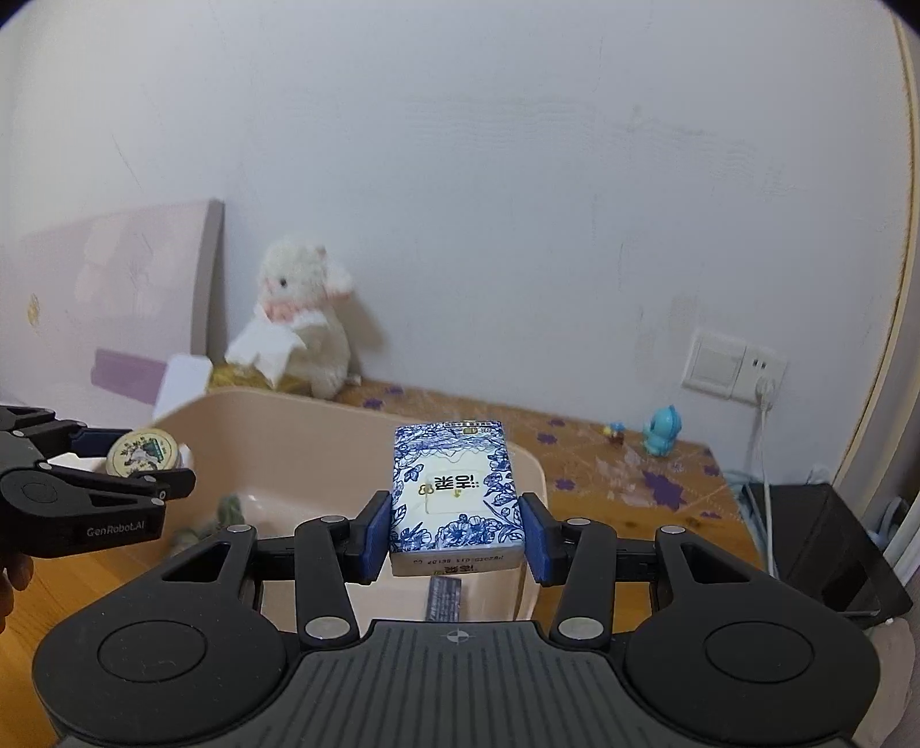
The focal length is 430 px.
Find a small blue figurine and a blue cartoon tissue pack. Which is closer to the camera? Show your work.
Small blue figurine: at (666, 424), depth ~ 54.8 cm
Blue cartoon tissue pack: at (455, 499), depth ~ 13.3 cm
Compare the depths: 13.3 < 54.8
Answer: blue cartoon tissue pack
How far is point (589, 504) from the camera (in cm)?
45.7
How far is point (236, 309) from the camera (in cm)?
70.3
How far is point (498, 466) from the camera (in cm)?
14.4
